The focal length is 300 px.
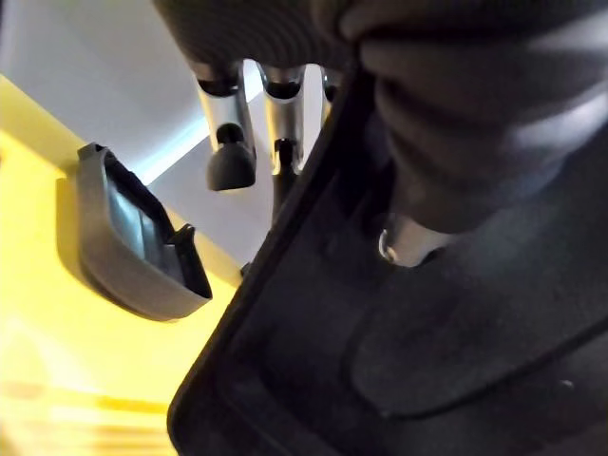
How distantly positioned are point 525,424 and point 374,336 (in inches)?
2.20

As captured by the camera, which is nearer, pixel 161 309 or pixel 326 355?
pixel 326 355

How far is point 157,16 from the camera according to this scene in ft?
2.036

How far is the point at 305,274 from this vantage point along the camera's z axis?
0.315 ft

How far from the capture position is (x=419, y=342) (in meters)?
0.107

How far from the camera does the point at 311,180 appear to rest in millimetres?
79

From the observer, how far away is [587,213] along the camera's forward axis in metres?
0.079

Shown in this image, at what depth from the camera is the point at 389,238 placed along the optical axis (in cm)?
8.5

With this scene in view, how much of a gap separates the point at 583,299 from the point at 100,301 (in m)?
0.330

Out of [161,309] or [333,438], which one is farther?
[161,309]

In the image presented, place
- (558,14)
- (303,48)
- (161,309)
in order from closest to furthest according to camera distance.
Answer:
(558,14)
(303,48)
(161,309)

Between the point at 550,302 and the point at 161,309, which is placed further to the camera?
the point at 161,309

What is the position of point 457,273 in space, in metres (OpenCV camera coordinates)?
(0.049, 0.010, 0.100)

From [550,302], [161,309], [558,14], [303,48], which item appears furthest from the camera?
[161,309]

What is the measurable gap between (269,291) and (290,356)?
3.3 centimetres

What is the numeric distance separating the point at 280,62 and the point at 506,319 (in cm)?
10.2

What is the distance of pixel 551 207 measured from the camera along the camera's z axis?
0.083 meters

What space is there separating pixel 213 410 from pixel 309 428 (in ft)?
0.118

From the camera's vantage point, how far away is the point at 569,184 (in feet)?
0.268

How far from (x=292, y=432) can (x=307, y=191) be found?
9.0cm

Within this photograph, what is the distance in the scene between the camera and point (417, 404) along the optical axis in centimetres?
11.1

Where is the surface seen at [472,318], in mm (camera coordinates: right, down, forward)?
(54, 25, 100)

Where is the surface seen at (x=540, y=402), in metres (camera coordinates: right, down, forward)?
(0.076, 0.052, 0.099)
